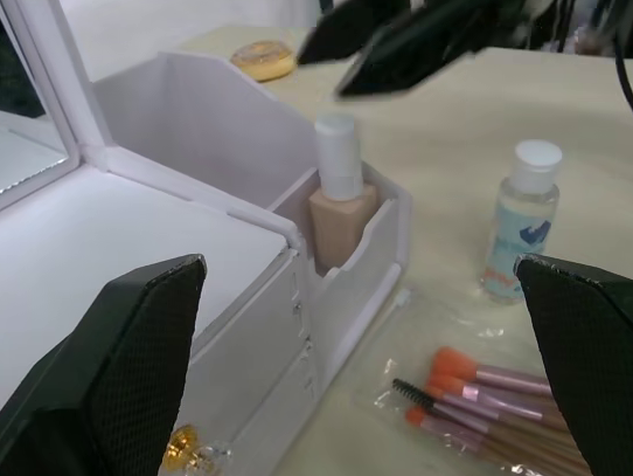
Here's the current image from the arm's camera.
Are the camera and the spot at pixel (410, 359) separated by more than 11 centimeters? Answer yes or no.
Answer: yes
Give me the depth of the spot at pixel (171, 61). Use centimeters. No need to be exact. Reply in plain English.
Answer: The spot at pixel (171, 61) lies at roughly 31 centimeters from the camera.
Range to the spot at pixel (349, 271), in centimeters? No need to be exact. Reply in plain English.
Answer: In this image, the depth of the spot at pixel (349, 271) is roughly 24 centimeters.
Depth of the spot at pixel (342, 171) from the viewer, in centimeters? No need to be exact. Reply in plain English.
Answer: Relative to the camera, the spot at pixel (342, 171) sits at a depth of 25 centimeters.
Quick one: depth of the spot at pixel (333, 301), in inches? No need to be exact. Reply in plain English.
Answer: From the lens, the spot at pixel (333, 301) is about 9 inches away.
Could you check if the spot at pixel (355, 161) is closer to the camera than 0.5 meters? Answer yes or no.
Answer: yes
